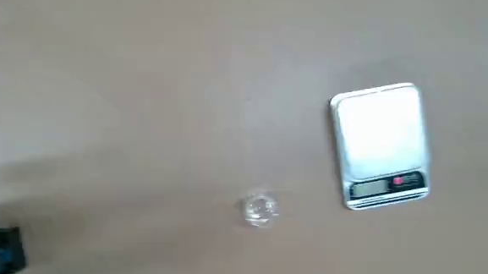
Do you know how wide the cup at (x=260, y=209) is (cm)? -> Close to 6.2 centimetres.
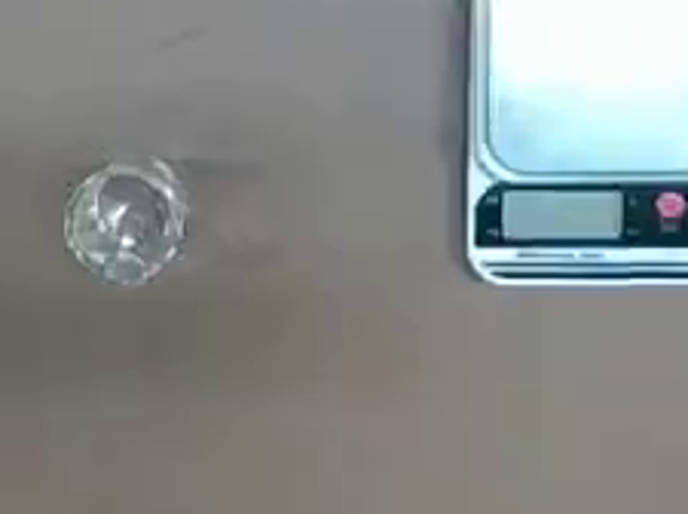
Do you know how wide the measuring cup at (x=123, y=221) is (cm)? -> Close to 5.7 centimetres.
